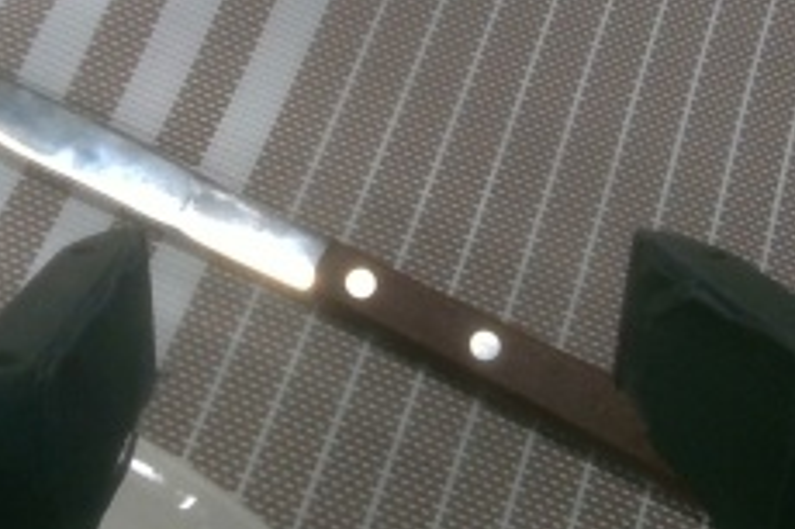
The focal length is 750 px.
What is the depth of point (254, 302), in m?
0.163
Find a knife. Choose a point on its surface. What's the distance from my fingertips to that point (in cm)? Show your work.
Where the fingertips would meet: at (376, 268), depth ≈ 11.2 cm
Knife: at (309, 267), depth ≈ 16.3 cm
Forward = object depth - fingertip depth = 16.3 - 11.2 = 5.1 cm
Right of the fingertips ≈ -1.0 cm
Down from the fingertips ≈ 0.3 cm
Distance = sqrt(forward^2 + right^2 + down^2) = sqrt(5.1^2 + (-1.0)^2 + 0.3^2) = 5.2 cm
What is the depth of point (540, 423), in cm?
15.8
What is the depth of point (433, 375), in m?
0.160
